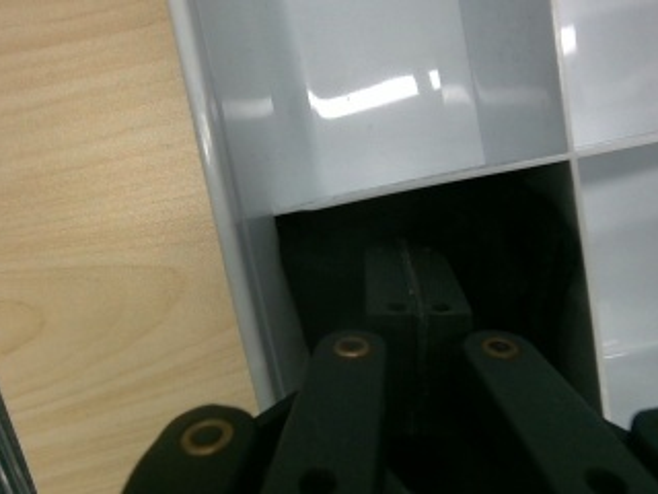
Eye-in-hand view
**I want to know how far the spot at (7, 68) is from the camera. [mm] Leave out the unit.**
139

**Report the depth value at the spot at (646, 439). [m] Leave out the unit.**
0.051

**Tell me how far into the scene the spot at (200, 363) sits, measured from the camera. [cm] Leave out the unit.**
15.0

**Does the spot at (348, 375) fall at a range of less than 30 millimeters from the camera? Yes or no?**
No

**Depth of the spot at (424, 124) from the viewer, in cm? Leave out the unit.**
13.5

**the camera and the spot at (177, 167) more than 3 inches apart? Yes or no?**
Yes

